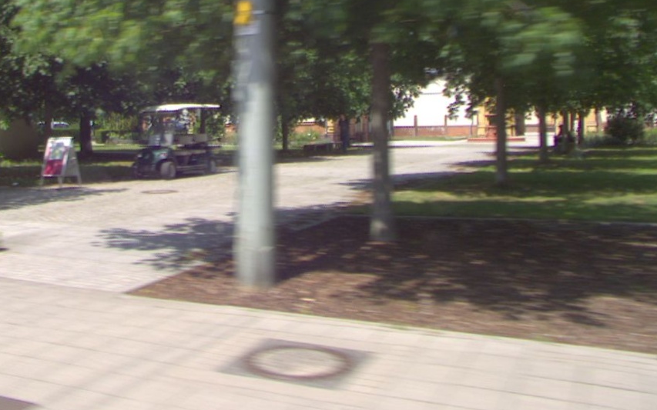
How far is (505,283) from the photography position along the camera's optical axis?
714 centimetres

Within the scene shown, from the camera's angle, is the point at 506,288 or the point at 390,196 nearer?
the point at 506,288

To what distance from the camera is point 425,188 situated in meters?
16.4

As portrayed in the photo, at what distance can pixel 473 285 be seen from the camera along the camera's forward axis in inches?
272

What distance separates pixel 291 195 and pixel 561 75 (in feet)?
29.8

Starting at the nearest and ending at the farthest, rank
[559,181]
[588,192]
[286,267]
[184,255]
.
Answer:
[286,267] → [184,255] → [588,192] → [559,181]

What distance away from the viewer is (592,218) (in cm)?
1107

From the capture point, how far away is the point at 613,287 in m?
7.01

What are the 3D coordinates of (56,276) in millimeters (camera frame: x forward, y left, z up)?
(6879, 2555, -672)

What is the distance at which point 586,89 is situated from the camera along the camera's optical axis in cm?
602

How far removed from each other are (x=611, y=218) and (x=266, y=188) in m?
6.04

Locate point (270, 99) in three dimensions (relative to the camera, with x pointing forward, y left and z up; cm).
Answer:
(664, 51, 89)

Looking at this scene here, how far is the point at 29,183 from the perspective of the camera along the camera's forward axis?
17608mm

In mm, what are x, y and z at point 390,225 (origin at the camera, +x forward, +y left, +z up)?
(8431, -630, -195)

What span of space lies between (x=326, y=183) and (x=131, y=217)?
7.20 metres

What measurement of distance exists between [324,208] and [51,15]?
6328mm

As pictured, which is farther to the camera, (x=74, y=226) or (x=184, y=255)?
(x=74, y=226)

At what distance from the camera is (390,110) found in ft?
27.5

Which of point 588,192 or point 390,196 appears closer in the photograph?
point 390,196

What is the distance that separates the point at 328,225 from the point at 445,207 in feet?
9.18

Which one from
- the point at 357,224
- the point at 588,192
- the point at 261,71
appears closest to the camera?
the point at 261,71

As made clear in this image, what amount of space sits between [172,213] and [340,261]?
4.69 m

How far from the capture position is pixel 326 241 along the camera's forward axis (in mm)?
9070
